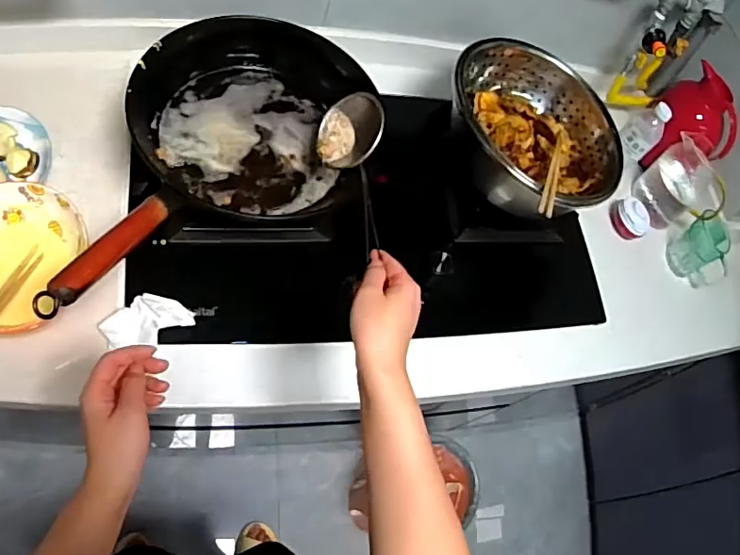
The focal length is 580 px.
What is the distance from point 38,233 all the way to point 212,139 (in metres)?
0.264

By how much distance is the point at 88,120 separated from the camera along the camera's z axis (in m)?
0.781

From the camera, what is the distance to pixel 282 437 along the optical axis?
4.792 ft

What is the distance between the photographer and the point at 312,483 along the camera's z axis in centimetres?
144.2

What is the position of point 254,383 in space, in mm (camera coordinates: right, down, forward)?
(-142, 135, 717)

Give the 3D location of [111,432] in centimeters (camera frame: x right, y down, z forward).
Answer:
(-19.4, 12.5, 40.9)

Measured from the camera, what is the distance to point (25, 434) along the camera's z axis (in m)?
1.266

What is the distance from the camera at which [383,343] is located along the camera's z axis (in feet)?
1.612

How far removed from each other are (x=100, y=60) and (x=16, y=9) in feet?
0.567

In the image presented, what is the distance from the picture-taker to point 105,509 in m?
0.398

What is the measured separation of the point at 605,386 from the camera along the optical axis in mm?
1611

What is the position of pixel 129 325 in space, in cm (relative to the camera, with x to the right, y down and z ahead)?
(-29.1, 6.1, 66.7)

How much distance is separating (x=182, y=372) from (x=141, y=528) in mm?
834

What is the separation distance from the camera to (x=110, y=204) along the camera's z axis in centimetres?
74.4

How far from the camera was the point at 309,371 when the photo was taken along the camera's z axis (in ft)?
2.442
